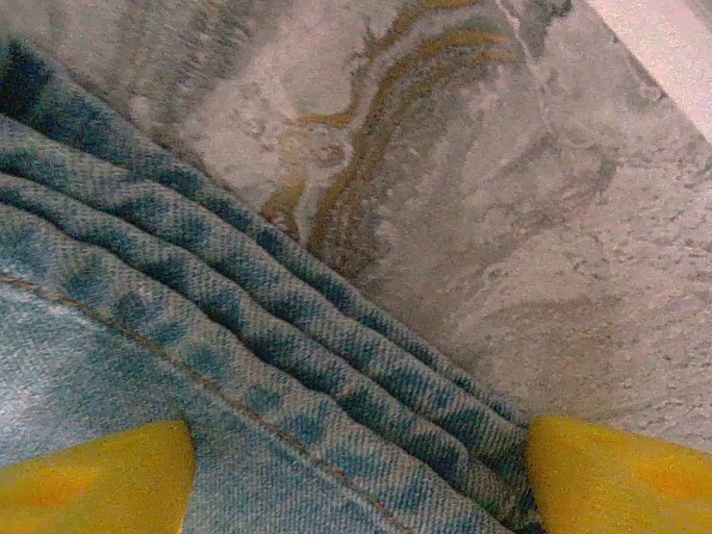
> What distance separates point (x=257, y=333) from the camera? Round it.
Close to 3 inches.
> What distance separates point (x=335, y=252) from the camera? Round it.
Close to 3 inches.
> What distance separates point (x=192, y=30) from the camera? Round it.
Close to 3 inches.
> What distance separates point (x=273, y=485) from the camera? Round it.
Close to 3 inches.
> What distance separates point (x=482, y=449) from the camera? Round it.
Close to 3 inches.
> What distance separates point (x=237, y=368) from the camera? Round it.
Close to 3 inches.
